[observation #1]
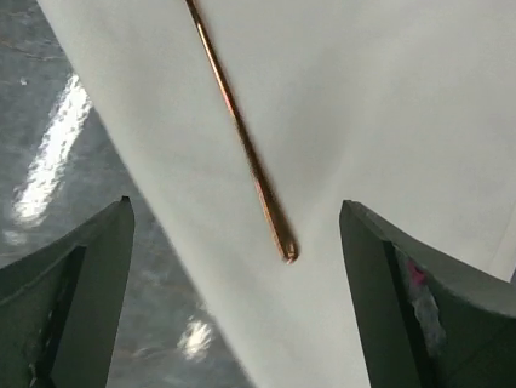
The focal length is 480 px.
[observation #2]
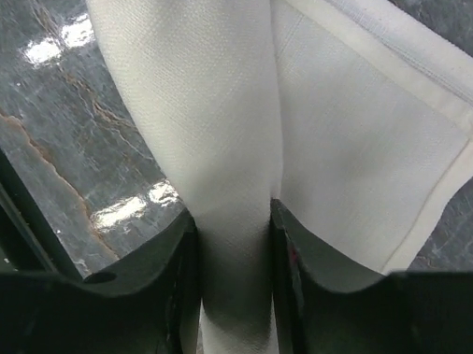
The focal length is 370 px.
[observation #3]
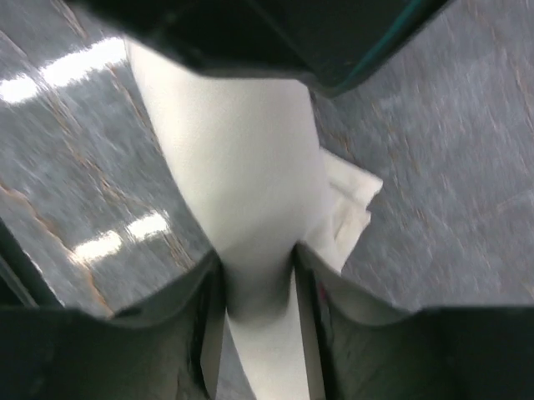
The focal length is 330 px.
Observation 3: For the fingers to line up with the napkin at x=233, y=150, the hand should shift 0.009 m to the left.
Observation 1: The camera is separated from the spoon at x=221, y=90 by 0.253 m.
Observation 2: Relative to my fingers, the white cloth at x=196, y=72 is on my left.
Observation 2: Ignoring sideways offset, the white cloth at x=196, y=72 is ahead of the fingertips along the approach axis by 0.009 m.
